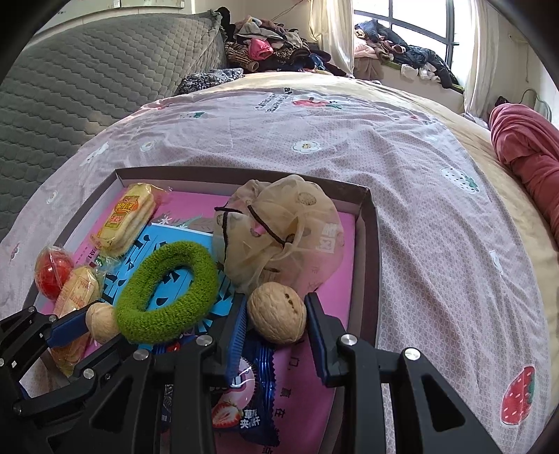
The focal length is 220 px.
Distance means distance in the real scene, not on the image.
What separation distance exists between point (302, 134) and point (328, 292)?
0.231 metres

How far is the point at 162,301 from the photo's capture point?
0.443 feet

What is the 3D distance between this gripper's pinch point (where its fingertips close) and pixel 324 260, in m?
0.039

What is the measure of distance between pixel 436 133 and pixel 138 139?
0.636 m

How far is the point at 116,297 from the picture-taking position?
0.446 feet

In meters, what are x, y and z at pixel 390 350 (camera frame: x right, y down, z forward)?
(0.071, 0.067, 0.110)

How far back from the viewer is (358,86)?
0.747 m

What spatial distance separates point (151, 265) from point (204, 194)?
9.6cm

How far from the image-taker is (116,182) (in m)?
0.218

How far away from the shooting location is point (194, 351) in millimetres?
69

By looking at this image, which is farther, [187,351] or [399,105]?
[399,105]

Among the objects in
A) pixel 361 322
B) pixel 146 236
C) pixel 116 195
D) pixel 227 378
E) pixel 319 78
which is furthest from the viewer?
pixel 319 78

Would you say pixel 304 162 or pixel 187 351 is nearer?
pixel 187 351

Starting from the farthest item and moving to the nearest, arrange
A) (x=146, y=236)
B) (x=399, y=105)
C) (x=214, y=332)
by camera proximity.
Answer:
1. (x=399, y=105)
2. (x=146, y=236)
3. (x=214, y=332)

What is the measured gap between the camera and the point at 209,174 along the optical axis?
0.636ft

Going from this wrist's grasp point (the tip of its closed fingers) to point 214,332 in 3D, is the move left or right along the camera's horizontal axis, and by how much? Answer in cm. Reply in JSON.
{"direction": "left", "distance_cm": 2.8}

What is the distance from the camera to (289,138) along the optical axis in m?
0.264

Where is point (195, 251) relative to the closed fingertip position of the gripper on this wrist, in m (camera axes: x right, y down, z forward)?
(-0.055, -0.031, 0.006)

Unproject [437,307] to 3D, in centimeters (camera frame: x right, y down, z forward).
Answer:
(11.5, 4.6, 11.8)

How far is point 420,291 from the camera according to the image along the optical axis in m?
0.129

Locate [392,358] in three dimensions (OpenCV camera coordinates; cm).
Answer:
(4.5, 4.5, 6.7)

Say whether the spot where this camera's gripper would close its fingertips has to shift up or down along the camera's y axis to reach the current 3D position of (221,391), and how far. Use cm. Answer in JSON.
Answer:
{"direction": "down", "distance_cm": 3.2}

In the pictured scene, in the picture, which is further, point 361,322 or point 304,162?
point 304,162

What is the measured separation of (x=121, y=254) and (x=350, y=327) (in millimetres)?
195

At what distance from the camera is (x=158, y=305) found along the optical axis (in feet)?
0.437

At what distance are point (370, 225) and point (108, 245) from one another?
0.214 metres

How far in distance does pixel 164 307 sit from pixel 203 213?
0.107 m
